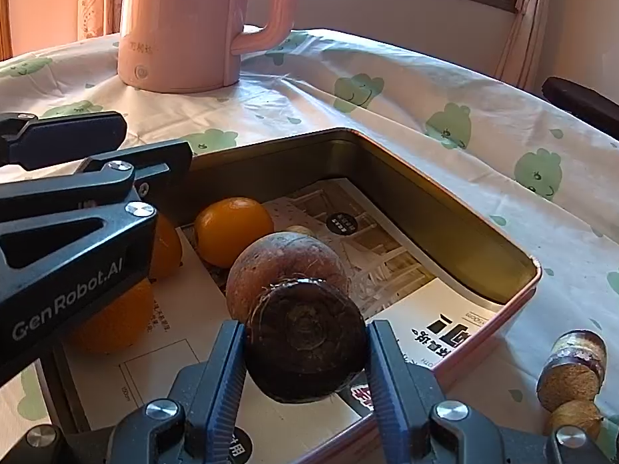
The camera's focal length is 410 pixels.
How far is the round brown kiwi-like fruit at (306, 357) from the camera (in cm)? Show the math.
Real size ≈ 3.5 cm
Edges: (295, 280), (313, 400)
Size in pixels = √((313 - 295)² + (400 - 280)²) = 121 px
Depth = focal length · real size / size in pixels = 410 · 3.5 / 121 = 11.9 cm
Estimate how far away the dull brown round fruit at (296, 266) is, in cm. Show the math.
Real size ≈ 4.4 cm
Edges: (226, 287), (336, 255)
Size in pixels = √((336 - 226)² + (287 - 255)²) = 115 px
Depth = focal length · real size / size in pixels = 410 · 4.4 / 115 = 15.7 cm
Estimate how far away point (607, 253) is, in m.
0.260
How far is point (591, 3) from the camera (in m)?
1.637
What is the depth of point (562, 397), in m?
0.147
